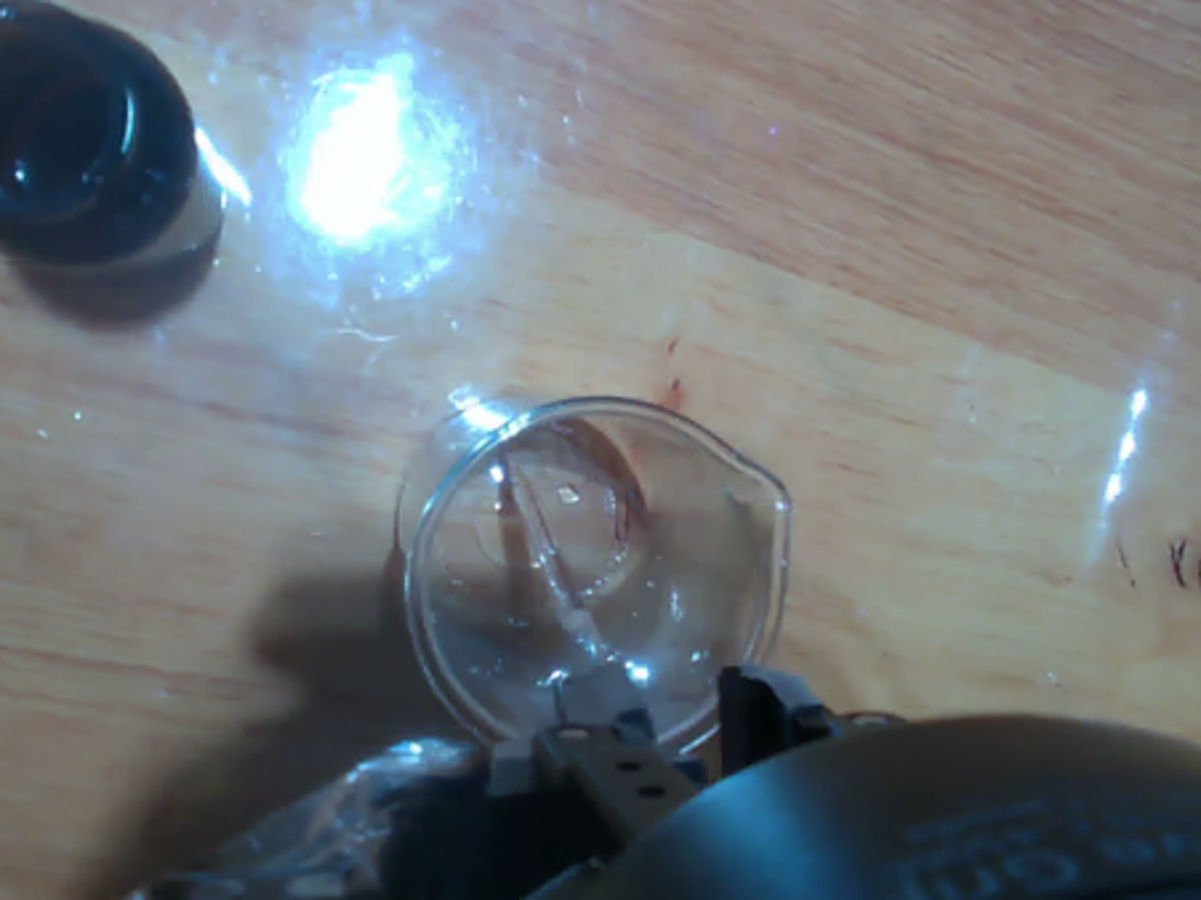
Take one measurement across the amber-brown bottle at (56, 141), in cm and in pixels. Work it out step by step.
Actual size ≈ 5.6 cm
Edge pixels: (10, 1), (100, 271)
Size in pixels = sqrt((100 - 10)^2 + (271 - 1)^2) = 285 px
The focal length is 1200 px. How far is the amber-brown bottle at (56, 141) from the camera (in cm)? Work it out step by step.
Distance = focal length * actual size / size in pixels = 1200 * 5.6 / 285 = 23.6 cm
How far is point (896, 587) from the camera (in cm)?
36.5
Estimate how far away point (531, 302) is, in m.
0.347
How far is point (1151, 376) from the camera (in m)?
0.370
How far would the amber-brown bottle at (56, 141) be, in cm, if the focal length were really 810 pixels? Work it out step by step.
Distance = focal length * actual size / size in pixels = 810 * 5.6 / 285 = 15.9 cm
